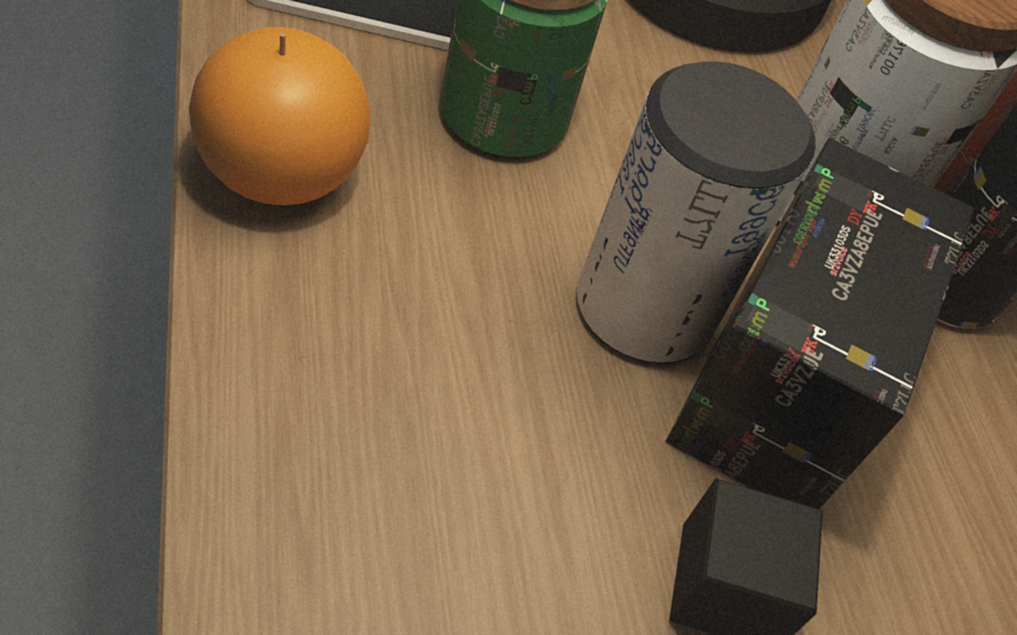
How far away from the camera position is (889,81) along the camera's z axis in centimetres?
46.1

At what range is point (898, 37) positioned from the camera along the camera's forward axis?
1.468ft

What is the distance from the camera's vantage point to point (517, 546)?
0.42 meters

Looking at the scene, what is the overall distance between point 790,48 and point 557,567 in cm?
36.6

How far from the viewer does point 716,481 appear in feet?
1.33

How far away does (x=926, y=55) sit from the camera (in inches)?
17.49

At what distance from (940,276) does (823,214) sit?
51 mm

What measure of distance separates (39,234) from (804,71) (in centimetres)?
122.8

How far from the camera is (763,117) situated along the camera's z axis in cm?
40.8

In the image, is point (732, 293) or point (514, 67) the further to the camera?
point (514, 67)

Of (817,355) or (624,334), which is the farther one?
(624,334)

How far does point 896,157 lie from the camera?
1.594 ft

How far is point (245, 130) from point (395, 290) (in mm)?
94

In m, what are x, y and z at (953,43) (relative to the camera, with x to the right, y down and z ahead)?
(0.179, -0.110, 0.439)

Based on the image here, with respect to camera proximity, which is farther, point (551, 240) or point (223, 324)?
point (551, 240)

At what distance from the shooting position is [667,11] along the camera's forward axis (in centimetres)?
61.6

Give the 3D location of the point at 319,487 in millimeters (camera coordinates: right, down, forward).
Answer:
(-73, 66, 421)

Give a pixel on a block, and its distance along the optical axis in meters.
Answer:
(748, 563), 0.387 meters

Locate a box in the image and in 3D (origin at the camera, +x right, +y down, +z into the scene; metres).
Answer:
(826, 330), at (0.116, 0.005, 0.400)
